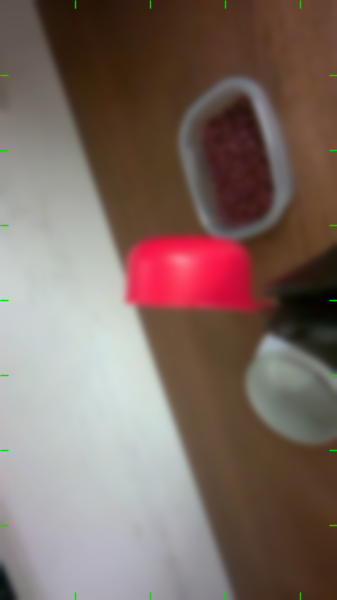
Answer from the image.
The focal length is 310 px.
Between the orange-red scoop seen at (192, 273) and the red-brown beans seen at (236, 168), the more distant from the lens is the red-brown beans.
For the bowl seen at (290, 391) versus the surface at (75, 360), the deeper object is the surface at (75, 360).
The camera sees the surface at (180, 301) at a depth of 9.3 cm.
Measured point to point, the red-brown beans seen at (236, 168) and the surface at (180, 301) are 32.4 cm apart.
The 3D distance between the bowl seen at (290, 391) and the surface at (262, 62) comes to 41.1 cm.
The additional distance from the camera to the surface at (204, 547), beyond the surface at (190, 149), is 35.2 cm.
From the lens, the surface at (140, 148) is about 53.5 cm away.
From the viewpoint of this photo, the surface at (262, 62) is 35.4 cm away.
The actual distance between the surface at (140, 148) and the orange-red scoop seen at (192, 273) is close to 51.8 cm.
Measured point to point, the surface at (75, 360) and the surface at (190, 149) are 42.6 cm apart.
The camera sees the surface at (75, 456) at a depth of 57.2 cm.
